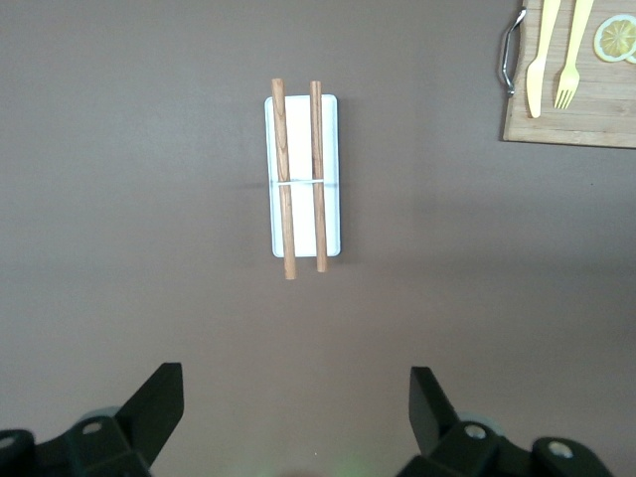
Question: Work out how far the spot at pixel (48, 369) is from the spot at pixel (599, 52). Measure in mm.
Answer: Approx. 1001 millimetres.

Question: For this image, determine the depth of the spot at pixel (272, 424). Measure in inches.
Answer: Approx. 26.6 inches.

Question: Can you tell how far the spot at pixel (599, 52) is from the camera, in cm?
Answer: Approx. 53.3 centimetres.

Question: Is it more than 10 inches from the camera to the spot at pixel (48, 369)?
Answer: Yes.

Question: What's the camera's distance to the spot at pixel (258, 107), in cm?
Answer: Approx. 57.4 centimetres.

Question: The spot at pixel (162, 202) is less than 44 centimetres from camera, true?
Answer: No.

